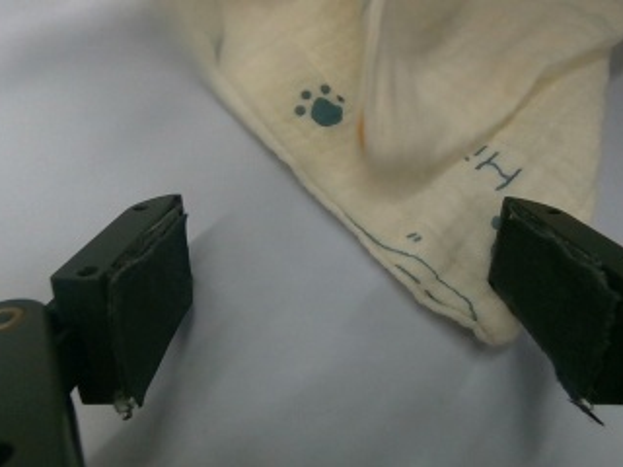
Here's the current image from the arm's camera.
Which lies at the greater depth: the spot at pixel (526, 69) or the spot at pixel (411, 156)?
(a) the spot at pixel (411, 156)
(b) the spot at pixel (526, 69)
b
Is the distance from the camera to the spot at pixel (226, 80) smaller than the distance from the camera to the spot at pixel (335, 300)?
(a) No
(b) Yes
a
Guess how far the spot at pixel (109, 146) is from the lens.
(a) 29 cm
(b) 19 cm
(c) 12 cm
c
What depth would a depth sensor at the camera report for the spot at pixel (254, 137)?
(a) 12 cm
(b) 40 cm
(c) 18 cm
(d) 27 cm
a
